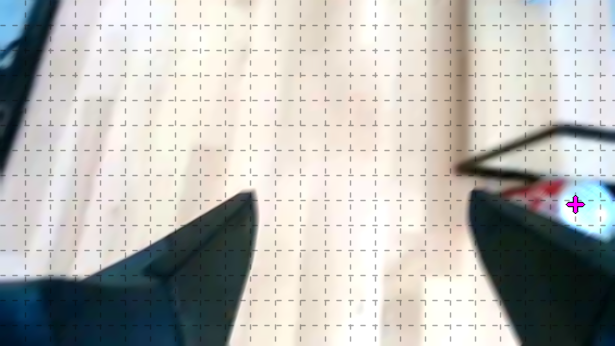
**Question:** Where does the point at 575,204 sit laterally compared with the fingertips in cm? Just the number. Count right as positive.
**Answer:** 21.0

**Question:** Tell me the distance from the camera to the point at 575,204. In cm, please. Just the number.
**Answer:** 31.4

